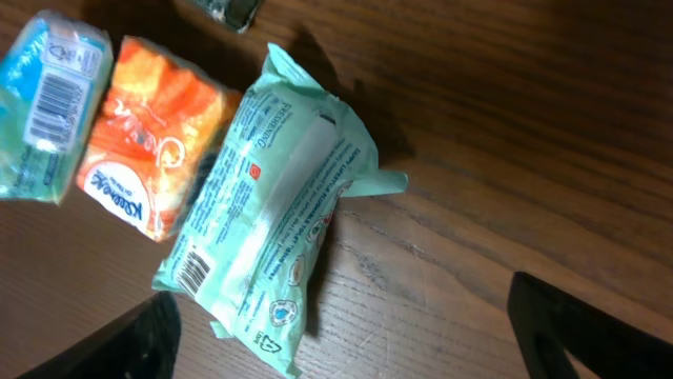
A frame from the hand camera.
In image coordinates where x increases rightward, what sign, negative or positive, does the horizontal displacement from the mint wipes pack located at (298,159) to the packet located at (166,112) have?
Negative
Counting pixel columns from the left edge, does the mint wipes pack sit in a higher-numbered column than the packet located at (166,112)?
Yes
